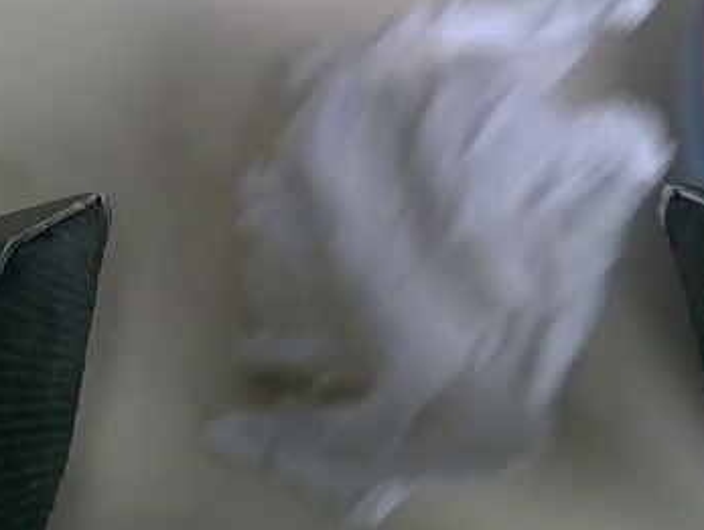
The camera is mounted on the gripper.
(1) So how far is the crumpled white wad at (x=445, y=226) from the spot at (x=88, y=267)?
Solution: 4.4 centimetres
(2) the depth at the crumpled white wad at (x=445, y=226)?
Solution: I'd say 10.2 centimetres.
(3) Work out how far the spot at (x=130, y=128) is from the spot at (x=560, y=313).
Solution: Looks like 7.2 centimetres.
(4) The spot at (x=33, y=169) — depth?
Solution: Roughly 11.8 centimetres.
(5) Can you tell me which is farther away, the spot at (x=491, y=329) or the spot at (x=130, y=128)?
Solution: The spot at (x=130, y=128) is further away.
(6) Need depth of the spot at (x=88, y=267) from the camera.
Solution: Approximately 9.2 centimetres.
